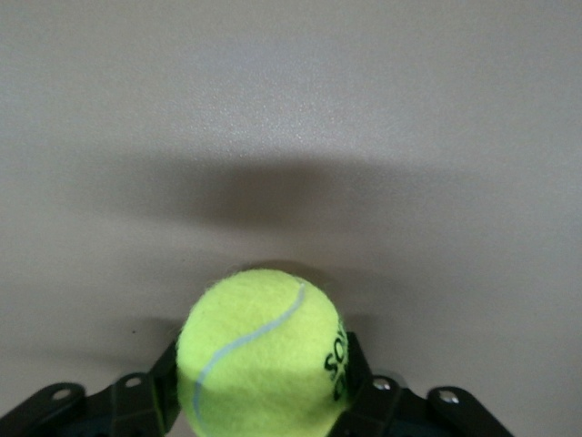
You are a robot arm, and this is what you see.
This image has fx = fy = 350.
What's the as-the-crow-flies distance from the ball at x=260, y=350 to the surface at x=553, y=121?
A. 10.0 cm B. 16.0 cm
B
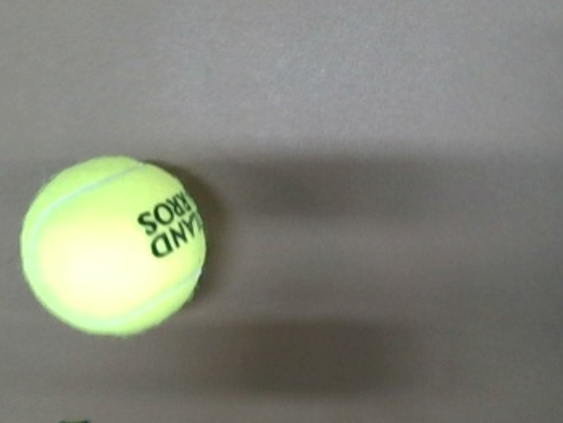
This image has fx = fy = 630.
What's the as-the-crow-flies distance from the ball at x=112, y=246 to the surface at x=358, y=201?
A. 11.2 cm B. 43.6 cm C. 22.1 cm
A
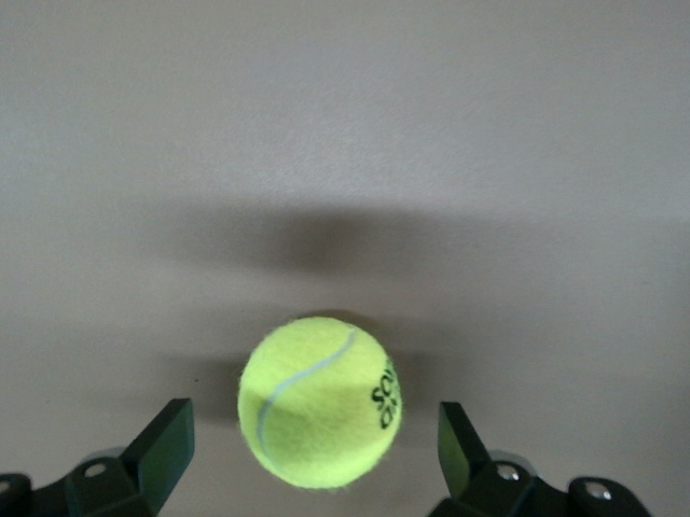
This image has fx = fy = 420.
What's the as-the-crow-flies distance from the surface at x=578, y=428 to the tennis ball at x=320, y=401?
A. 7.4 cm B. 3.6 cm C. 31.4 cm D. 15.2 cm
D
